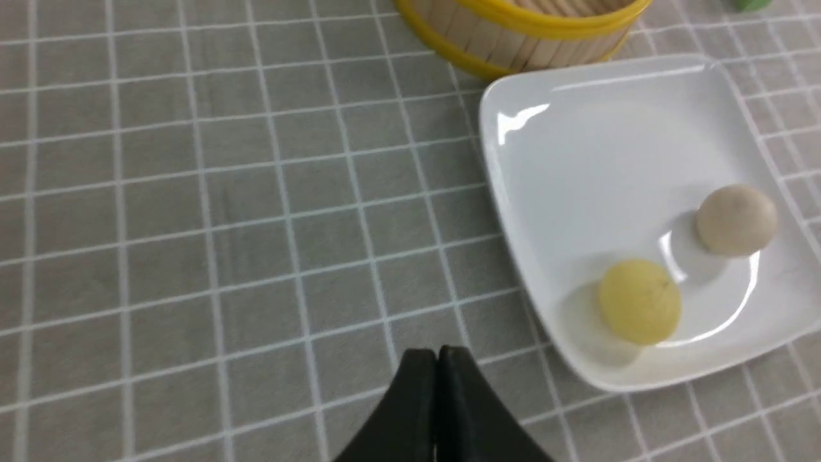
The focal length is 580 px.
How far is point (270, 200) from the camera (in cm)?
38.3
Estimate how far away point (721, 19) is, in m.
0.560
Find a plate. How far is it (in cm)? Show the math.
Position in the image: (577, 128)
Endpoints: (587, 65), (714, 372)
Size in pixels = sqrt((714 - 587)^2 + (372 - 65)^2) = 332 px
Physical size ≈ 24.4 cm
Distance = focal length * physical size / size in pixels = 580 * 24.4 / 332 = 42.6 cm
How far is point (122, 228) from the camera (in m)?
0.354
